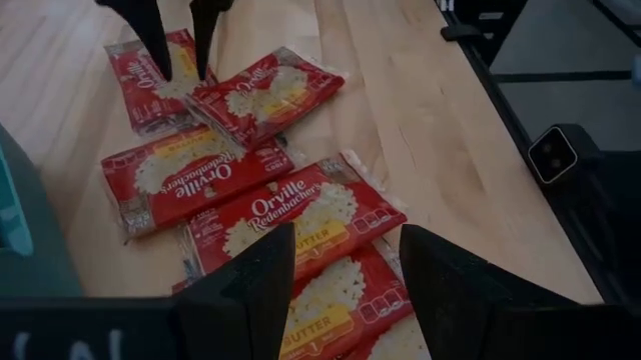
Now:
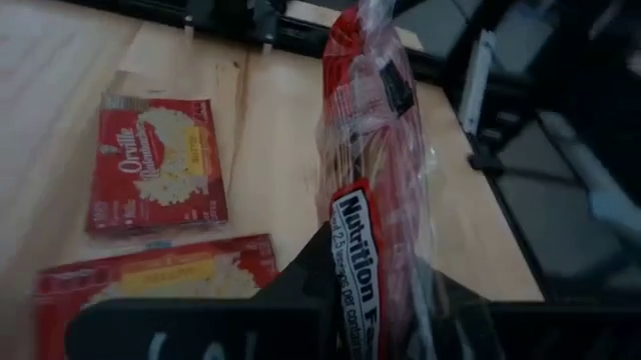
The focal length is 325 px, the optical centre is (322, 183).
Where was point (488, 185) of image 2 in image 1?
[463, 54]
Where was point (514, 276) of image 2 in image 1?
[481, 123]
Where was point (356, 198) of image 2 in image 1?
moved
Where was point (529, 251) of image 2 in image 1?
[502, 102]
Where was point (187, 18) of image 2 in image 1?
out of view
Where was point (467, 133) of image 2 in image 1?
[443, 11]
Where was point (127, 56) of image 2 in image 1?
hidden
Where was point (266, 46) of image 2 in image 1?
out of view
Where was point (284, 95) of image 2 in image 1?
[261, 17]
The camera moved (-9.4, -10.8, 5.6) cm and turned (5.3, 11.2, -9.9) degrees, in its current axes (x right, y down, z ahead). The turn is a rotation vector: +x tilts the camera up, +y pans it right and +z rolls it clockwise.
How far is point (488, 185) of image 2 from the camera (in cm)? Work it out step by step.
Match in image 1: (463, 54)
Lens distortion: small
Corrected for the turn = (463, 54) rotated by (-5.3, -11.2, 9.9) degrees = (405, 113)
Disparity in x = 405 - 488 = -83 px
Pixels from centre = 405 - 322 = 83 px
Depth = (focal length × move right - pixels from centre × move ahead) / disparity = (325 × (-9.4) - 83 × 5.6) / (-83) = (-3055 - 464.8) / (-83) = -3519.8 / (-83) = 42.4 cm
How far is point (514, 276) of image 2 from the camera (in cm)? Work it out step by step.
Match in image 1: (481, 123)
Lens distortion: small
Corrected for the turn = (481, 123) rotated by (-5.3, -11.2, 9.9) degrees = (412, 177)
Disparity in x = 412 - 514 = -102 px
Pixels from centre = 412 - 322 = 90 px
Depth = (focal length × move right - pixels from centre × move ahead) / disparity = (325 × (-9.4) - 90 × 5.6) / (-102) = (-3055 - 504) / (-102) = -3559 / (-102) = 34.9 cm
